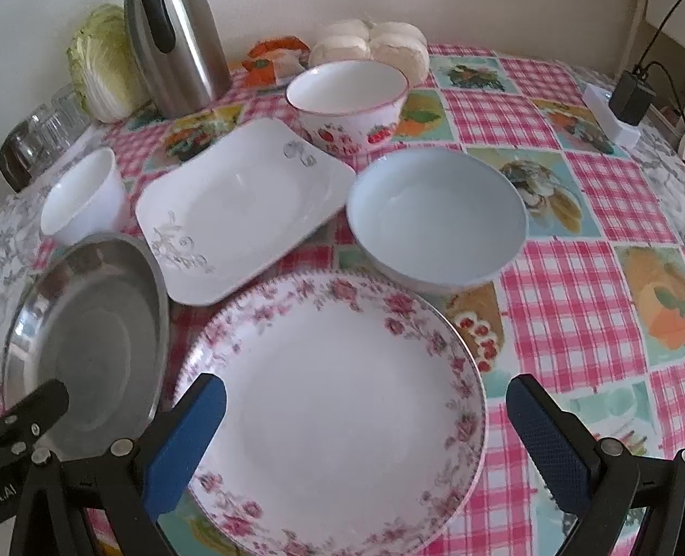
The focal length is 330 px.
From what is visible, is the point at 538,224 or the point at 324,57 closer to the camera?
the point at 538,224

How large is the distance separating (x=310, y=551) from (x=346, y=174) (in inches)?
10.04

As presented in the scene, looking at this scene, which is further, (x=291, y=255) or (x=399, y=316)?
(x=291, y=255)

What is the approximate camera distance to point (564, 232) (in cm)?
23.7

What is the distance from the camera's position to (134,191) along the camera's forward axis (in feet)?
1.060

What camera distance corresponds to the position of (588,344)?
18.8 centimetres

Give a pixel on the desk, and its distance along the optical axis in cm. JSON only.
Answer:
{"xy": [582, 289], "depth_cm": 20.9}

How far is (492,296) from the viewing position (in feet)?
0.714

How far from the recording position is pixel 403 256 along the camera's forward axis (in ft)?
0.693

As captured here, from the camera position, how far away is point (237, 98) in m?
0.399

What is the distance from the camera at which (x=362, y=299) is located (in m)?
0.210

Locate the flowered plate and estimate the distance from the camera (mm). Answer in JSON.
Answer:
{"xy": [336, 421], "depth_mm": 184}

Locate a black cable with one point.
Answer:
[673, 9]

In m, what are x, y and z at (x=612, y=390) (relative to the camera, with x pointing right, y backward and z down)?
(0.191, -0.168, 0.081)

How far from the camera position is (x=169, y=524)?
0.501 feet

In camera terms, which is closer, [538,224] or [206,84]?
[538,224]

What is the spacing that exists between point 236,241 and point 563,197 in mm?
296

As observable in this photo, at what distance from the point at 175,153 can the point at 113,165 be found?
3.96 inches

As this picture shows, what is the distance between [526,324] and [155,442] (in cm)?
22.2

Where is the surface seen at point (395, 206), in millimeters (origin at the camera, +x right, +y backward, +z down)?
(37, -228, -50)
